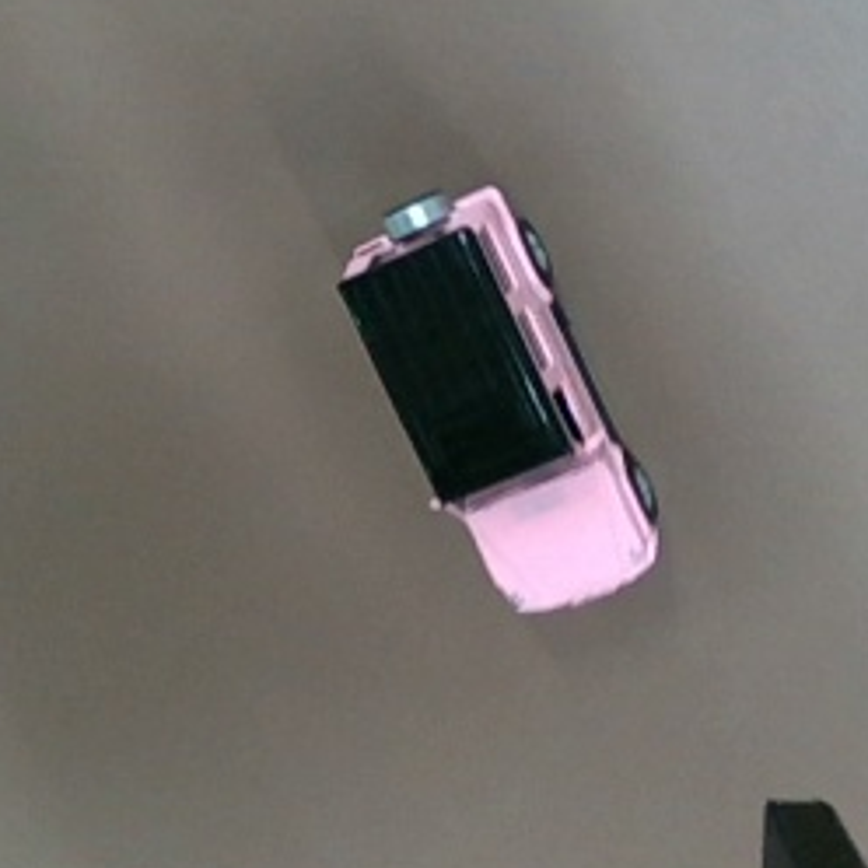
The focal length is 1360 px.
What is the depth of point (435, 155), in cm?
41.8
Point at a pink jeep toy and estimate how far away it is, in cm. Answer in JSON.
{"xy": [453, 302], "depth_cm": 36.6}
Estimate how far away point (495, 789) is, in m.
0.454
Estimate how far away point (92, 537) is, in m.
0.466
